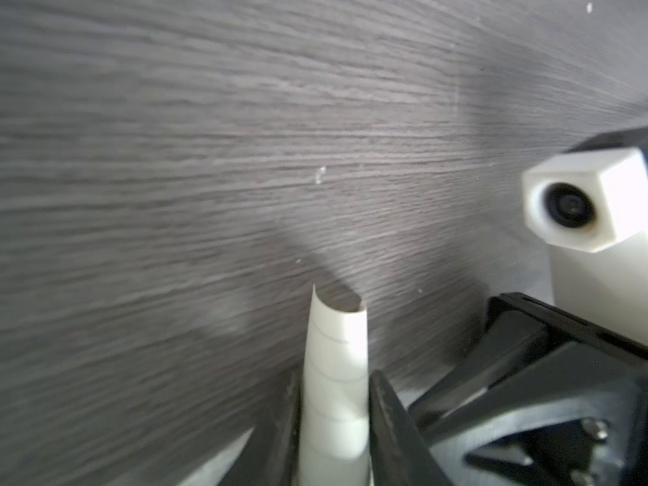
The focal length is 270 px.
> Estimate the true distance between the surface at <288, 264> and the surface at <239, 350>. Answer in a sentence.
They're about 2.9 cm apart.
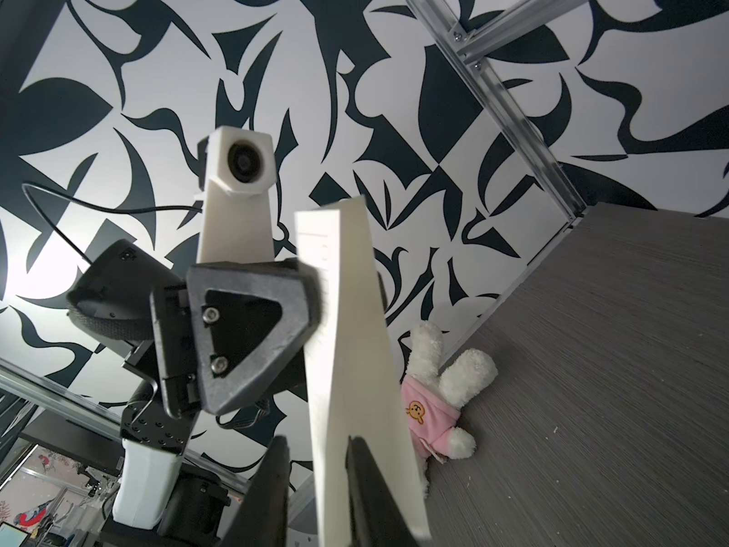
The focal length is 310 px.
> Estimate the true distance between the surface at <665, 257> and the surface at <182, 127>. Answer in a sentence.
They're about 82.0 cm apart.
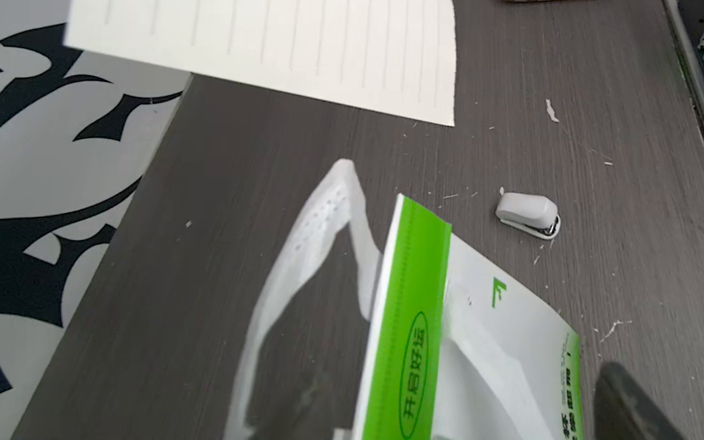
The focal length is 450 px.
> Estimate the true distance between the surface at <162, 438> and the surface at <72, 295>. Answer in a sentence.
They're about 24.4 cm apart.
